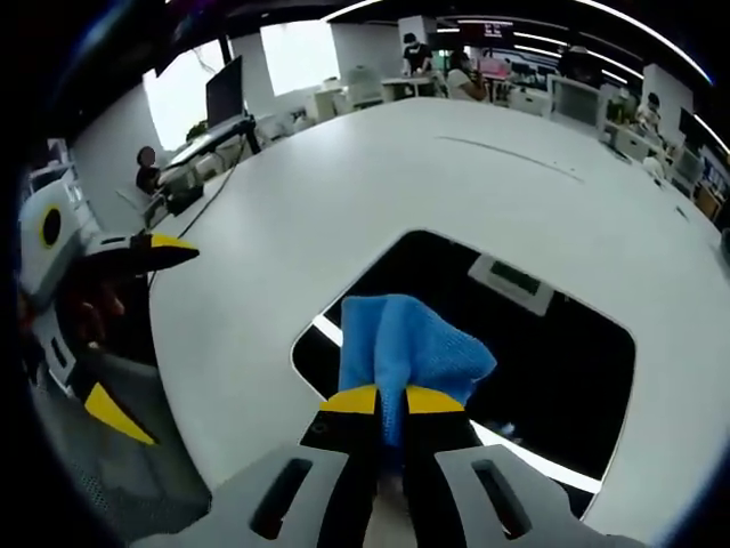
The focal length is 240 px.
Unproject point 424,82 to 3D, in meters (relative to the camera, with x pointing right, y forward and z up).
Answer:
(0.698, 2.818, 3.107)

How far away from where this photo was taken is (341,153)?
1.333ft

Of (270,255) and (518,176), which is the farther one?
(518,176)

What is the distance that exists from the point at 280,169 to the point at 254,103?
185.07 inches

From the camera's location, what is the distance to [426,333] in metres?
0.122

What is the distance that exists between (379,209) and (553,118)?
5.987 feet

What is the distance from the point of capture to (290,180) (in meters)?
0.355

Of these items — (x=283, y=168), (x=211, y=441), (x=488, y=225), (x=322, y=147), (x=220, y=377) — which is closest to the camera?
(x=211, y=441)

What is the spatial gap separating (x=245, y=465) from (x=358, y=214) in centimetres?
25.4

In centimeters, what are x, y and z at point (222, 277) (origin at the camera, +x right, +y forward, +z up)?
(-17.2, 22.3, 0.2)

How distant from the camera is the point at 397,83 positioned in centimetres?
303.2

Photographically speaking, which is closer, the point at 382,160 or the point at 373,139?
the point at 382,160

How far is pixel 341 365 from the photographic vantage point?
0.131m

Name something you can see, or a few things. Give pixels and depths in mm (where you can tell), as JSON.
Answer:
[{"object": "round white table", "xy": [342, 195], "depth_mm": 290}, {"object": "dark rectangular mirror", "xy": [536, 354]}, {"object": "blue cleaning cloth", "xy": [404, 344], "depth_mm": 118}]

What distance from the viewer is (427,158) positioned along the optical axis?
1.119 ft

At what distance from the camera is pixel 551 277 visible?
168 millimetres

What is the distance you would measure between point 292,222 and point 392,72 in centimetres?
582.0

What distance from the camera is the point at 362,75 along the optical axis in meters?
2.559
